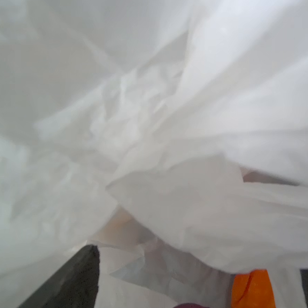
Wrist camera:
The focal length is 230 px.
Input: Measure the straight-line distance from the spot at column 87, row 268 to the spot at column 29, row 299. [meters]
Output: 0.022 meters
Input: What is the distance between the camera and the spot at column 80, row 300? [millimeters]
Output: 95 millimeters
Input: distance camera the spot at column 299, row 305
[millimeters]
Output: 128 millimeters
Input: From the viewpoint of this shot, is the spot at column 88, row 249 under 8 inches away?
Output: Yes
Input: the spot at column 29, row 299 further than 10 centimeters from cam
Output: No
